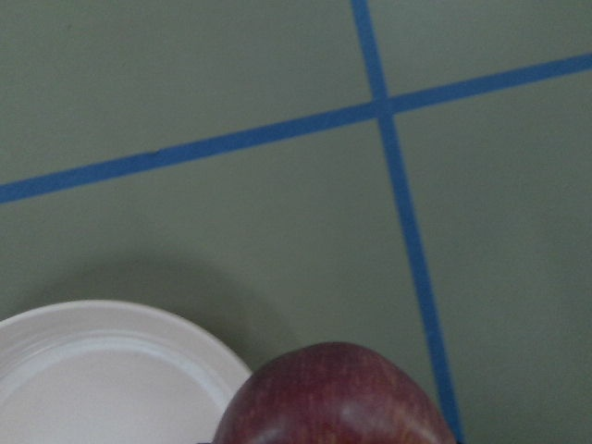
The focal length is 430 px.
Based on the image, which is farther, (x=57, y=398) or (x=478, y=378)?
(x=478, y=378)

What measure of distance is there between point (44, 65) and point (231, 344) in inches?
7.67

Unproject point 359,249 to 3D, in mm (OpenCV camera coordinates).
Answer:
(38, 15, 259)

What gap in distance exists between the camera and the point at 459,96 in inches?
10.78

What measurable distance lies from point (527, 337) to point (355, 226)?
0.428 feet

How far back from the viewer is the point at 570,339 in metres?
0.272

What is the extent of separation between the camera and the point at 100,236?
0.817 ft

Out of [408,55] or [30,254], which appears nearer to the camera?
[30,254]

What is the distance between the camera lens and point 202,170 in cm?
25.2

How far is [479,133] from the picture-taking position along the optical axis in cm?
27.2

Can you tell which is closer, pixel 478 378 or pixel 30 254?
pixel 30 254

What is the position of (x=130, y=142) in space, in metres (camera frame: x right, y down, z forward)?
(-0.097, -0.048, 0.252)

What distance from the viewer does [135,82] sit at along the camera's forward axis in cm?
25.4

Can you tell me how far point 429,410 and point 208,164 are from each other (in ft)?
0.589

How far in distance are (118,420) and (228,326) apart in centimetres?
8.1

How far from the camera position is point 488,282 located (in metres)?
0.269

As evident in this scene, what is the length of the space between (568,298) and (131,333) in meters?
0.269

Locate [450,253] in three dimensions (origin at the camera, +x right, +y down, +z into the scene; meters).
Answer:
(0.096, 0.019, 0.267)

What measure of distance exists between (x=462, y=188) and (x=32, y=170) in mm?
256

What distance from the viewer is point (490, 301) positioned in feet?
0.880

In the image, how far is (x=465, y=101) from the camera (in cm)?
27.2
